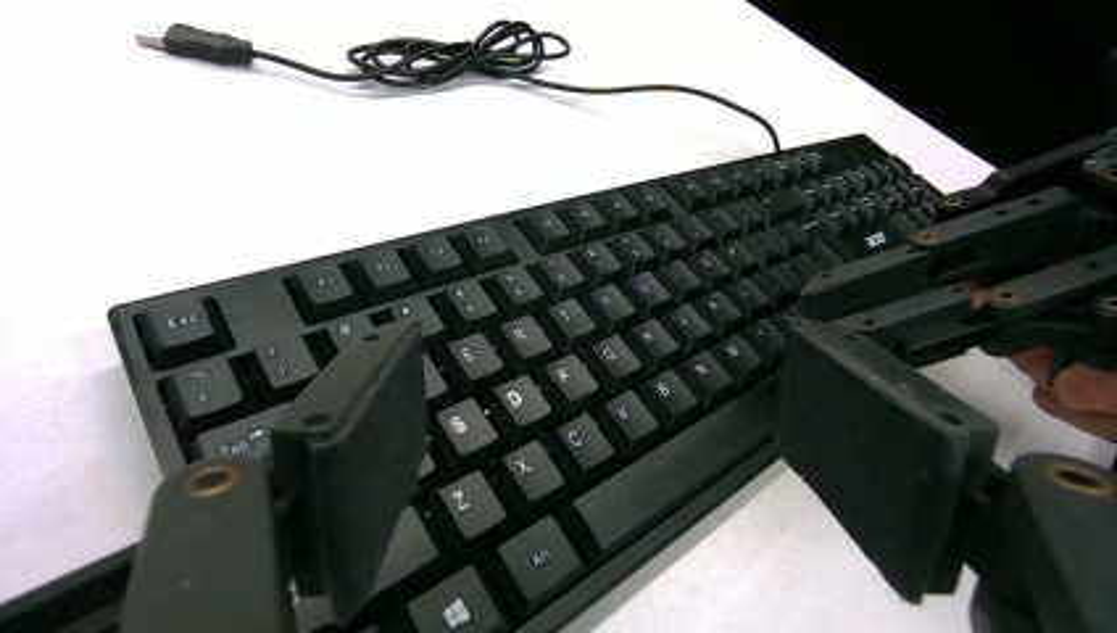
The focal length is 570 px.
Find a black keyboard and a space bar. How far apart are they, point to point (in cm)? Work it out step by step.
Black keyboard: at (599, 299), depth ≈ 20.1 cm
Space bar: at (623, 507), depth ≈ 15.6 cm
Difference across the image ≈ 5.8 cm
Depth difference = 20.1 − 15.6 = 4.5 cm
Straight-line distance = √(difference across the image² + depth difference²) = √(5.8² + 4.5²) = 7.3 cm
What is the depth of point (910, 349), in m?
0.17
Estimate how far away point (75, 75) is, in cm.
22.9
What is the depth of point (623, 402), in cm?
17.7
